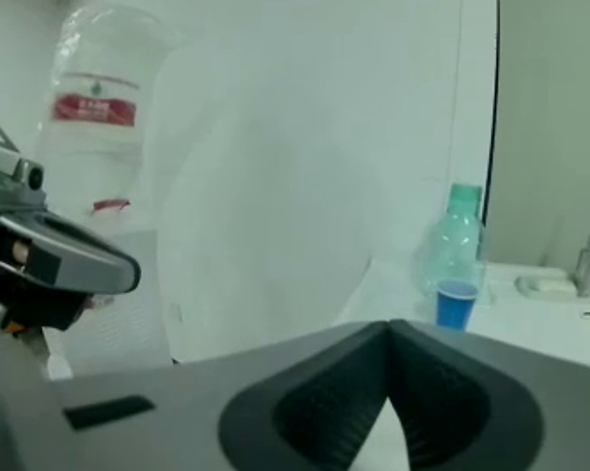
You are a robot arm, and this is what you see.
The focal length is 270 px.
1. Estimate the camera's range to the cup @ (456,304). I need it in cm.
35.9 centimeters.
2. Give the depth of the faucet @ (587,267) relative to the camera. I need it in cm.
36.2 centimeters.
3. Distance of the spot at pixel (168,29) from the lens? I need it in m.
0.580 meters.
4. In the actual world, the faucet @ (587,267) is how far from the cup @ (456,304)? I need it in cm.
37.9 centimeters.
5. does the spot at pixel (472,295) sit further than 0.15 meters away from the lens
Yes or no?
Yes.
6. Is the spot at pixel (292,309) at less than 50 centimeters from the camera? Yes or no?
No.
